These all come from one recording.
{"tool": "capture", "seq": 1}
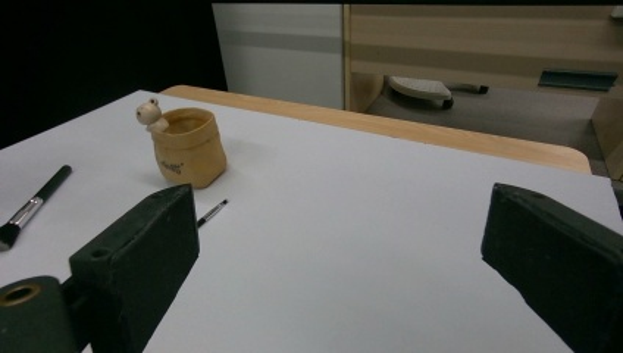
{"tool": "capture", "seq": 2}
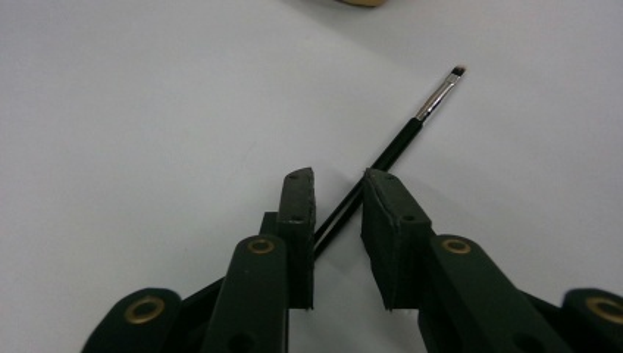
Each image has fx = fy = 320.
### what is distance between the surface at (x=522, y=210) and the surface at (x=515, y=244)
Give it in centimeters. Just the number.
1.4

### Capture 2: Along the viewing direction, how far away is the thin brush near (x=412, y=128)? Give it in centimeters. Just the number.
12.4

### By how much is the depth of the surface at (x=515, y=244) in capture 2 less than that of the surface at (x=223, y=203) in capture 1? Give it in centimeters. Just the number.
25.4

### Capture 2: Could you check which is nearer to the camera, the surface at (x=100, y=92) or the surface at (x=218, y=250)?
surface at (x=218, y=250)

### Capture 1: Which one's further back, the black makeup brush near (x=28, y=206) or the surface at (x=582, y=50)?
surface at (x=582, y=50)

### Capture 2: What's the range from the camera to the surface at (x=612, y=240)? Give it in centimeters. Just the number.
10.9

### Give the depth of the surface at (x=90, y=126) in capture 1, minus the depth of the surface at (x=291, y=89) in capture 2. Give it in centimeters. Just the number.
43.1

